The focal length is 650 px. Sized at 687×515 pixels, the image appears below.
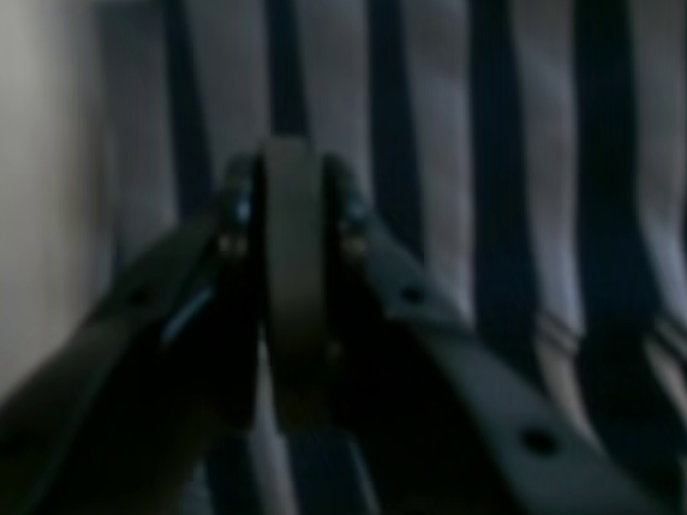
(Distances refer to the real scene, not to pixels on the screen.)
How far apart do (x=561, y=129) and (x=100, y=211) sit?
0.452 ft

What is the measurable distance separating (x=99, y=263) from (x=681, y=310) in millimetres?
173

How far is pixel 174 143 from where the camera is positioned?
180mm

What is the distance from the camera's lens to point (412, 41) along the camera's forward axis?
19.5 cm

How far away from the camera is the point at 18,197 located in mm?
171

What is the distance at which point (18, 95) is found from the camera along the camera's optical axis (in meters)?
0.170

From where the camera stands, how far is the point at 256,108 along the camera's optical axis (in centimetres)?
18.6

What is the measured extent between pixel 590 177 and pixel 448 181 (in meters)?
0.043

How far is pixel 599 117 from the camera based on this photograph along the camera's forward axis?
0.203 m

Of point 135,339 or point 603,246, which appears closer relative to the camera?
point 135,339

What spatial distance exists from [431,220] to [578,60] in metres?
0.065

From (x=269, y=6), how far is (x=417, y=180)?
2.65 inches

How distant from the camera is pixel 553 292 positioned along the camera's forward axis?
7.99 inches

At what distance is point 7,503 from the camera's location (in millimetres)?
53

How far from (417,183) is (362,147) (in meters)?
0.020

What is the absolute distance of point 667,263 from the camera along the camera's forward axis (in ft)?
0.685

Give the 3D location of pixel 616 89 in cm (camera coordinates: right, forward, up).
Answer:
(8.2, 20.3, 5.1)

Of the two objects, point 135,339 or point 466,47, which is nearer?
point 135,339

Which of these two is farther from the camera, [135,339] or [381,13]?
[381,13]

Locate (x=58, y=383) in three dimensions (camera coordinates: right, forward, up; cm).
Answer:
(-3.0, 6.7, -1.3)

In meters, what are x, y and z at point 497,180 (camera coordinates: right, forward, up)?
(0.046, 0.200, 0.023)
